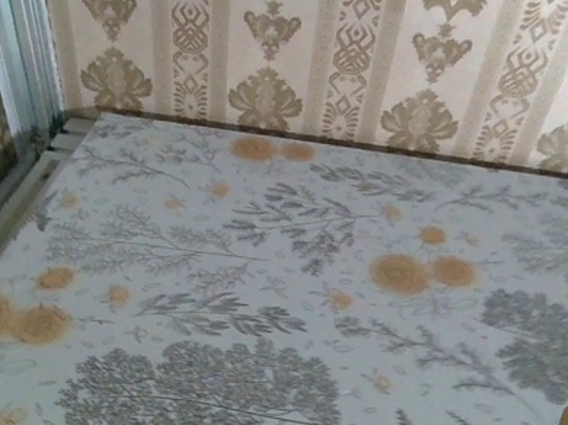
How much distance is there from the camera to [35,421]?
0.294m

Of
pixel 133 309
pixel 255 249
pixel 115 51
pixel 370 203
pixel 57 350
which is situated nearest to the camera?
pixel 57 350

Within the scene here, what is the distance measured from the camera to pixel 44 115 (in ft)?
1.762

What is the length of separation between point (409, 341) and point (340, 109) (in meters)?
0.242

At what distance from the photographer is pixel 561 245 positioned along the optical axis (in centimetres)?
45.0

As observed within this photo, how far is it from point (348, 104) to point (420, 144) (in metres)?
0.079

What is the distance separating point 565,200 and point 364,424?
30.0cm

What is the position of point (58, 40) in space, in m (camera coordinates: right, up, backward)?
(-0.206, 0.158, -0.513)

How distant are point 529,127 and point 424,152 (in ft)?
0.302

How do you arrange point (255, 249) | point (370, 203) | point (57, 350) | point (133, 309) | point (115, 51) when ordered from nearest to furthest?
1. point (57, 350)
2. point (133, 309)
3. point (255, 249)
4. point (370, 203)
5. point (115, 51)

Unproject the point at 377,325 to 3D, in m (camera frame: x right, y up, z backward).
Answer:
(0.061, -0.074, -0.370)

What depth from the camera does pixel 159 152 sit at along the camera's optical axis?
496mm

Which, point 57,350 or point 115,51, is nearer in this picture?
point 57,350

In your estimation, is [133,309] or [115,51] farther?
[115,51]

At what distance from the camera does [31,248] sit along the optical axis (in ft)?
1.283

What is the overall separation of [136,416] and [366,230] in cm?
22.2

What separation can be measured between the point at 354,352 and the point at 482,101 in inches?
10.75

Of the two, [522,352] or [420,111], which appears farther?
[420,111]

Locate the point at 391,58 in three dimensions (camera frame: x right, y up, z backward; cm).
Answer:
(9.1, 13.1, -49.2)

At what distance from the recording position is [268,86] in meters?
0.521

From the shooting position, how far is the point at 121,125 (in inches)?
20.52

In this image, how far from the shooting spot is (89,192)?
1.458ft

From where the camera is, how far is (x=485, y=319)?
38.3cm
